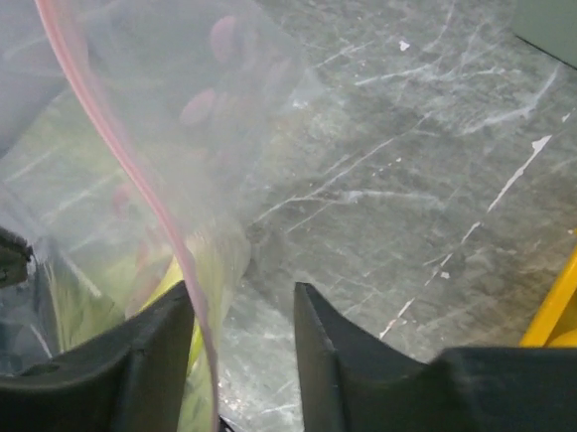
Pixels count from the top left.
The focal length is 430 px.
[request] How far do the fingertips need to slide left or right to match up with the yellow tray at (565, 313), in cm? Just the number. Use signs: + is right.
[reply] +27.1
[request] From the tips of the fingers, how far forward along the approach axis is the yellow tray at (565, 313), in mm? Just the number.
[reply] 109
